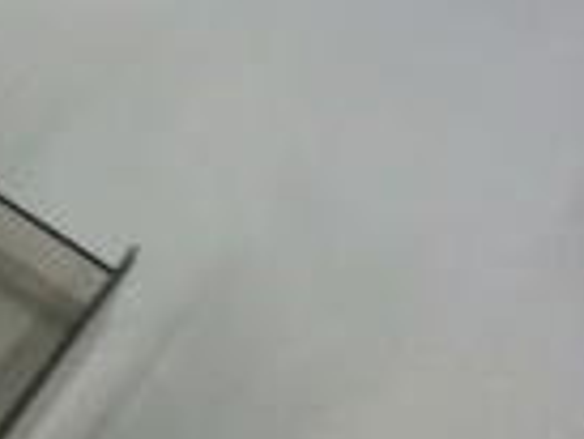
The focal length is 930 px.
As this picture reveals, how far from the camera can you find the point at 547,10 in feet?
1.00

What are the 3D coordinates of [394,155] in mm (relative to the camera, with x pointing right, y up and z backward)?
(25, 17, -252)

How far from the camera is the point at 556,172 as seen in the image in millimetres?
267

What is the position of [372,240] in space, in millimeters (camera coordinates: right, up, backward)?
(18, -5, -234)

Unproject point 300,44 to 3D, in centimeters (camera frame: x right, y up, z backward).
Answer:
(0.1, 4.8, -26.4)

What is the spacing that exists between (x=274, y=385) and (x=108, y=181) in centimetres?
6.1

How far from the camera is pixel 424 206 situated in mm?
245

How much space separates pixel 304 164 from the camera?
0.24 meters

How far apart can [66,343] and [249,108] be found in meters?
0.10

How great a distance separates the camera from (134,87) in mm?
236

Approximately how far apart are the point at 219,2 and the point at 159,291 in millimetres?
97

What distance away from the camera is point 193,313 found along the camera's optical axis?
20.6 cm

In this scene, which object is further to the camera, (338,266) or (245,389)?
(338,266)

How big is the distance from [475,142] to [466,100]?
0.049 ft

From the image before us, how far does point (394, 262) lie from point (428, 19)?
8.8cm

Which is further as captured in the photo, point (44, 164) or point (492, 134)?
point (492, 134)

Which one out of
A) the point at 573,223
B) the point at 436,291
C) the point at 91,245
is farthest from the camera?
the point at 573,223

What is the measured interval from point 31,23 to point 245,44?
0.06 metres

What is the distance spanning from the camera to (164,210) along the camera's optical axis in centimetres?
21.8

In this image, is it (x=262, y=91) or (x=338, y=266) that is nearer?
(x=338, y=266)

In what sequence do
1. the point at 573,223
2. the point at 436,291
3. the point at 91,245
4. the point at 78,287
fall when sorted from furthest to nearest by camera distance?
1. the point at 573,223
2. the point at 436,291
3. the point at 91,245
4. the point at 78,287

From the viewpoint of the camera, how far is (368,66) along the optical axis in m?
0.27

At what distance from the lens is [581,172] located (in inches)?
10.61
